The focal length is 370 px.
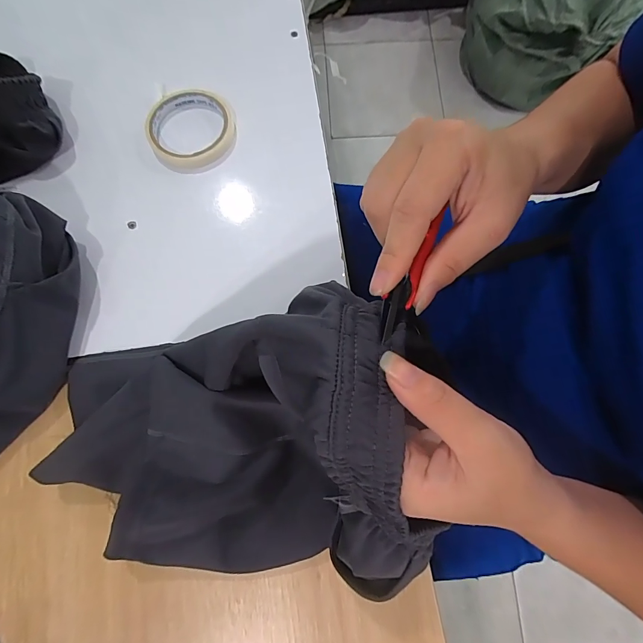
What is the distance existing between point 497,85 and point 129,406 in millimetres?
1451

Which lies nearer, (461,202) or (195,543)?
(461,202)

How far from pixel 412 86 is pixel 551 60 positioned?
45.3 centimetres

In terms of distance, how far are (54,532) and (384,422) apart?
0.35 meters

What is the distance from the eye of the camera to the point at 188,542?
0.30 metres

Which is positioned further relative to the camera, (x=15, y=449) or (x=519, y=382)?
(x=15, y=449)

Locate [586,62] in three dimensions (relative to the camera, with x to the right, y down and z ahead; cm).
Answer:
(81.8, -79.8, 114.0)

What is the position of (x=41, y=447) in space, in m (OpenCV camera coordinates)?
(-0.262, 0.117, 0.346)

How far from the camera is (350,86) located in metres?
1.33

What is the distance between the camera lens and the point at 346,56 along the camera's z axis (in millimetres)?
1375

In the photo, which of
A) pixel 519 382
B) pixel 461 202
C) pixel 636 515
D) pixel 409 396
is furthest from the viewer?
pixel 519 382

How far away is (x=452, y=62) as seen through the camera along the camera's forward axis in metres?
1.40

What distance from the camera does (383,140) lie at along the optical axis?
1.30 meters

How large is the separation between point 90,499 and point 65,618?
0.09 metres

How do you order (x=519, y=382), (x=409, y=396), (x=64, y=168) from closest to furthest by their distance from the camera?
1. (x=409, y=396)
2. (x=519, y=382)
3. (x=64, y=168)

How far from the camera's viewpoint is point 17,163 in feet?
1.28

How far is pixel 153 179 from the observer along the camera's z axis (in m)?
0.40

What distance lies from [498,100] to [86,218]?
1.35 m

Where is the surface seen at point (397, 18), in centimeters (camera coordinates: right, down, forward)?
(28.6, -114.7, 140.2)

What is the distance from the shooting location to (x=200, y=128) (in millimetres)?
422

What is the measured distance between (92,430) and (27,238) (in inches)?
6.82

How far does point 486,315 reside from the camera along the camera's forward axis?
0.30 metres
